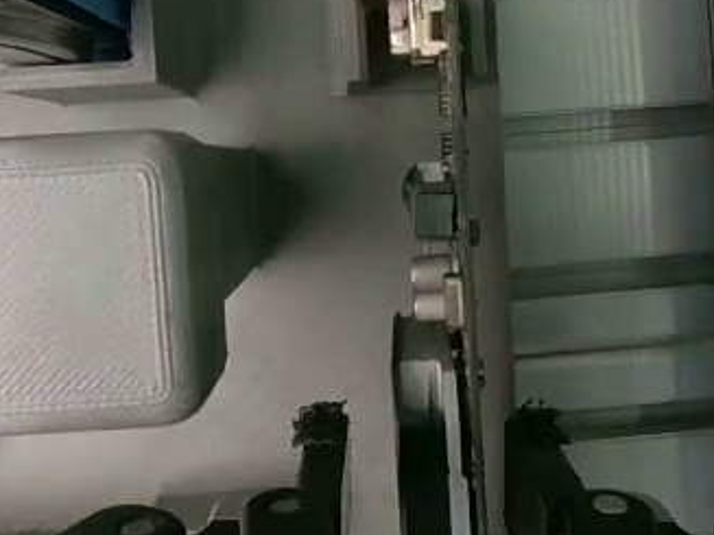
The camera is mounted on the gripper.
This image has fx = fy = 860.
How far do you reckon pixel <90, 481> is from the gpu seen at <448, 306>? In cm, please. ~12.7 cm
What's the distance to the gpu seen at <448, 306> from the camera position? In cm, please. 15.0 cm from the camera.
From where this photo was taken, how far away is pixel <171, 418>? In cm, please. The camera is 8.5 cm from pixel <171, 418>.
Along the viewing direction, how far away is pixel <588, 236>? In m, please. That's 0.226 m.
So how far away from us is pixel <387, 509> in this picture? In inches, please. I'd estimate 9.1 in.
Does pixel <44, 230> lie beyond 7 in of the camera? no
